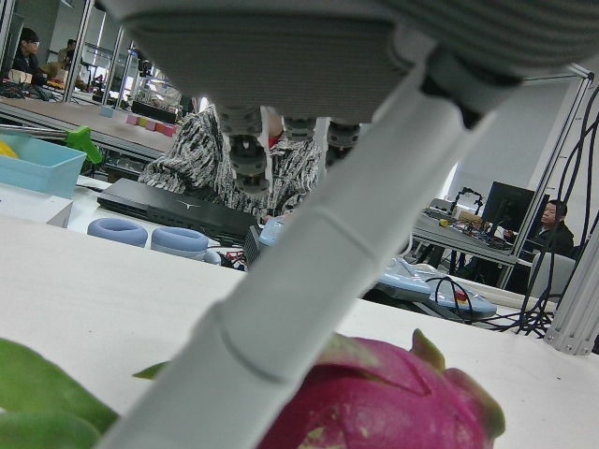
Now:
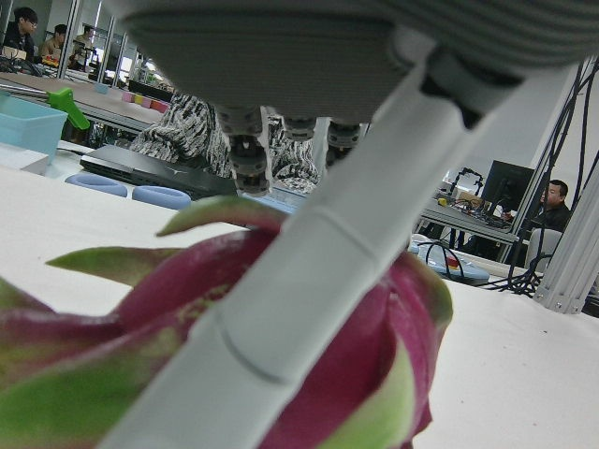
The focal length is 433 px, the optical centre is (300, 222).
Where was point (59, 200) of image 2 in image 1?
[94, 260]
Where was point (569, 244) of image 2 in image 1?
[578, 287]
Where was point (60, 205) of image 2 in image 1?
[96, 265]
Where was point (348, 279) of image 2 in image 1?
moved
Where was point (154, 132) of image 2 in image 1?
[162, 164]
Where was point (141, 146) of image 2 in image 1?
[150, 177]
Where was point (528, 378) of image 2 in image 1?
[548, 436]
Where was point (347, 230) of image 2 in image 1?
moved
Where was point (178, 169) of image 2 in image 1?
[189, 203]
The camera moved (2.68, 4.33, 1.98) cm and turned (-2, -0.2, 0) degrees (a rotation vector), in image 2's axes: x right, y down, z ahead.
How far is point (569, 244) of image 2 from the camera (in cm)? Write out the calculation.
In image 1: (578, 287)
Lens distortion: small
Corrected for the turn = (578, 287) rotated by (2, 0.2, 0) degrees = (579, 272)
Shift in y = 272 - 244 = 28 px
Pixels from centre = 272 - 222 = 50 px
Depth = (focal length * move down - pixels from centre * move ahead) / shift = (433 * 4.33 - 50 * 1.98) / 28 = (1874.89 - 99) / 28 = 1775.89 / 28 = 63.4 cm
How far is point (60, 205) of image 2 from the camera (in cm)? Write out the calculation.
In image 1: (96, 265)
Lens distortion: small
Corrected for the turn = (96, 265) rotated by (2, 0.2, 0) degrees = (98, 250)
Shift in y = 250 - 205 = 45 px
Pixels from centre = 250 - 222 = 28 px
Depth = (focal length * move down - pixels from centre * move ahead) / shift = (433 * 4.33 - 28 * 1.98) / 45 = (1874.89 - 55.44) / 45 = 1819.45 / 45 = 40.4 cm
